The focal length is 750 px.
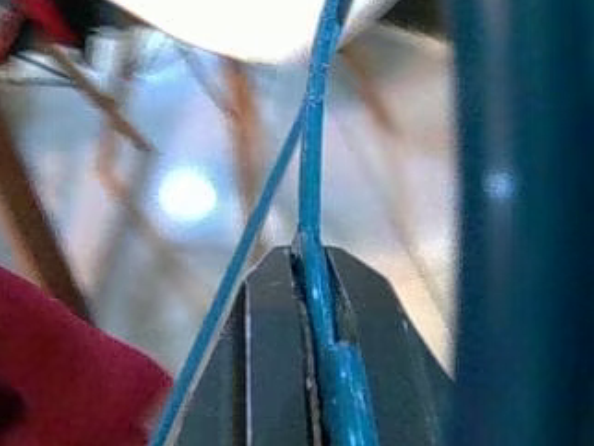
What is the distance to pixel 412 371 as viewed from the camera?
76 millimetres

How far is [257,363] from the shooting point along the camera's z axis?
7.7 cm

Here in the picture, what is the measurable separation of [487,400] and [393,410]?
1.3 centimetres

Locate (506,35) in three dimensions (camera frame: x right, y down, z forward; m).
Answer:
(0.015, -0.013, 0.053)

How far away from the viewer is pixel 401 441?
69mm

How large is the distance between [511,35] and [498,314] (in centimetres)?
2.0

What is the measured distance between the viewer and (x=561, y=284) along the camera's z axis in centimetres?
5.5

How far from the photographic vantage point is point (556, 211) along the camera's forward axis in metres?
0.05

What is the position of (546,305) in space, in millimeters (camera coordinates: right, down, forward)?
(18, 6, 55)

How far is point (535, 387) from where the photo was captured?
0.188ft

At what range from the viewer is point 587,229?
5.4cm

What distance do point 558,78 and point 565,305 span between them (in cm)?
1.6

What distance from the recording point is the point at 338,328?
8.1 centimetres

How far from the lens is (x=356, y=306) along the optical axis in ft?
0.27

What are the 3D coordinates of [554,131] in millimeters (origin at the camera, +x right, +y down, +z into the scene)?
(18, -6, 53)
